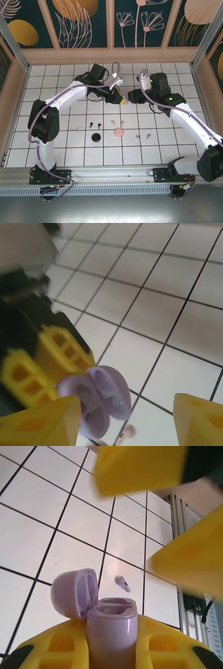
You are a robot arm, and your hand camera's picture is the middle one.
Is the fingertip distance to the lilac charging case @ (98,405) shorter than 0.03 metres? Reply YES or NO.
NO
